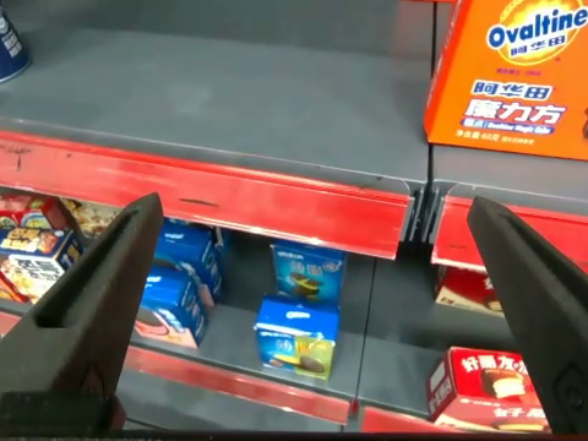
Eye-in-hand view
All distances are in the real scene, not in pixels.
distance from pixel (586,42) to pixel (408,194)?
Around 10.7cm
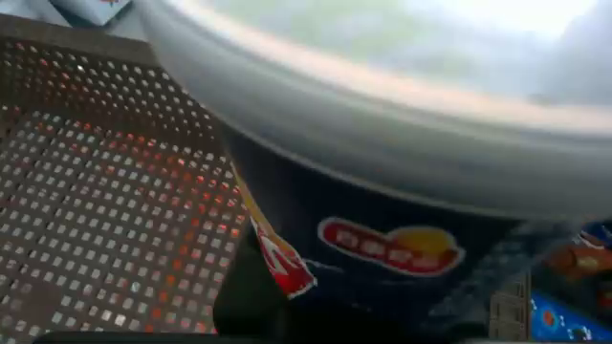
distance from pixel (19,259) to pixel (73,315)?
Around 6.3cm
